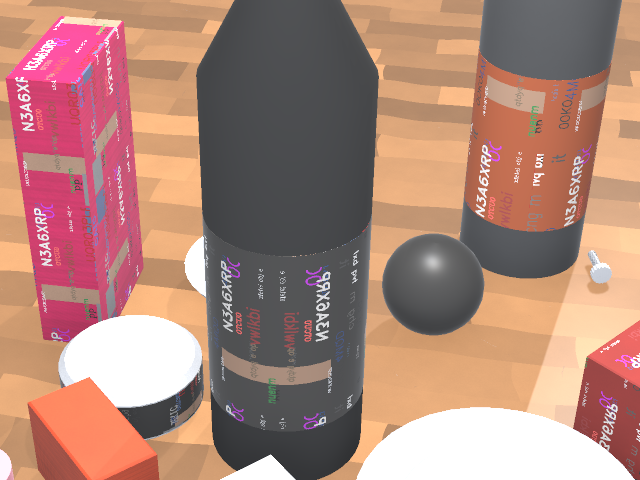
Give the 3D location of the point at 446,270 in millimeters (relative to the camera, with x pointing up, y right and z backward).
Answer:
(-19, 79, -721)

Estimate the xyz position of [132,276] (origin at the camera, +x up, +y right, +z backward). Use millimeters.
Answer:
(-25, -129, -792)

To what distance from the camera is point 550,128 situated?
0.751m

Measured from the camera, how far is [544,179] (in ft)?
2.535

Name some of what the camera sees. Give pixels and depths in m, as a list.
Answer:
- box [78,173]: 0.673 m
- bolt [599,269]: 0.807 m

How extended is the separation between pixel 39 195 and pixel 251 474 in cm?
21.6

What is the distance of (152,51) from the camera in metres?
1.131

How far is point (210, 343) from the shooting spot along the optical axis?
627 millimetres

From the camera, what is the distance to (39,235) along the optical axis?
70.3 cm

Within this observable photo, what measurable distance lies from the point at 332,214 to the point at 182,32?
2.183 feet

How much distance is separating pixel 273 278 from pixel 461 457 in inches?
6.80

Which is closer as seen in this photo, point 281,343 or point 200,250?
point 281,343

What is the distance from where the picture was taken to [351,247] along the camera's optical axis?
57.5 centimetres

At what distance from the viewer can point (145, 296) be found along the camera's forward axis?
791mm

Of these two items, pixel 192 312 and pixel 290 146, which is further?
pixel 192 312

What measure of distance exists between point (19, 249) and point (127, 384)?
8.67 inches

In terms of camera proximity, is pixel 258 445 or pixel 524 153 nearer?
pixel 258 445

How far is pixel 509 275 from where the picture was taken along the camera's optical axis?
0.818m
